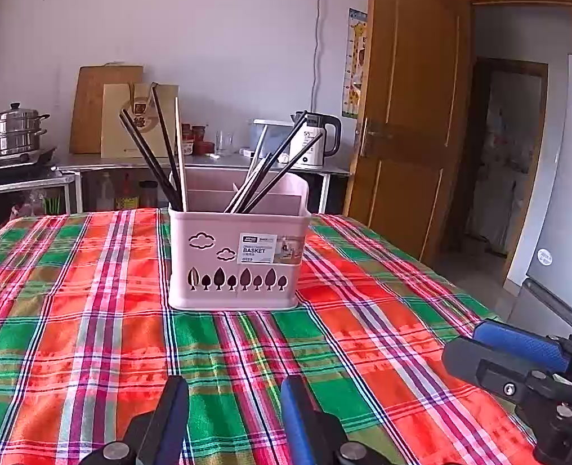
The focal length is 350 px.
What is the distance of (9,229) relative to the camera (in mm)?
492

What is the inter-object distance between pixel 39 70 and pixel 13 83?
14.5 cm

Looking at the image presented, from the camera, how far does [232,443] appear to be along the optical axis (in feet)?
0.666

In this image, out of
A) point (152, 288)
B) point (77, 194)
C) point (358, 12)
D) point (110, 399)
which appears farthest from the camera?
point (358, 12)

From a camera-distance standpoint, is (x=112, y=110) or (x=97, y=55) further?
(x=97, y=55)

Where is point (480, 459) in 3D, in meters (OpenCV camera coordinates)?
(0.170, 0.172, 0.206)

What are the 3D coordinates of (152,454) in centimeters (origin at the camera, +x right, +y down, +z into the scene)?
(-3.2, 5.4, 6.8)

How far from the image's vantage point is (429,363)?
0.326 m

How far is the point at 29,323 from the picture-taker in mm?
274

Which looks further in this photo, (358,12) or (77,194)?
(358,12)

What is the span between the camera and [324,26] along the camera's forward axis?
1696 millimetres

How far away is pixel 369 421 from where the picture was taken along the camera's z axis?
0.243m

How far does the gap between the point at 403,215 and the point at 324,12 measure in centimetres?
121.3

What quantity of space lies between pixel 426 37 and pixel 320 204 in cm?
108.2

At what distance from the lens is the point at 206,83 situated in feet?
5.222

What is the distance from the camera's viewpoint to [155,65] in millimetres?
1472

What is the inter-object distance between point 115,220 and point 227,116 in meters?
1.231

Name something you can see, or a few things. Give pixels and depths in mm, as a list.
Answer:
- plaid tablecloth (27, 352): 237 mm
- pink utensil basket (238, 259): 360 mm
- steel pot (16, 129): 1036 mm
